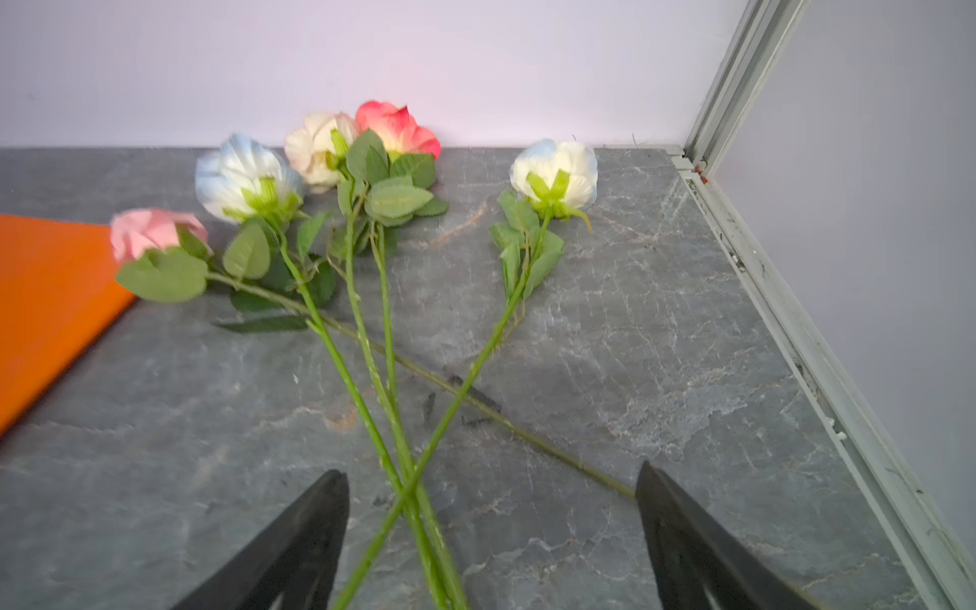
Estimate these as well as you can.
In the left-right direction, how far is the green stem at <367, 560> from the fingers?
A) 2.4 inches to the left B) 2.4 inches to the right

A

Along the gripper's axis, how far is the green stem at <367, 560> ahead of the jaws?
A) 1.5 inches B) 2.3 inches

A

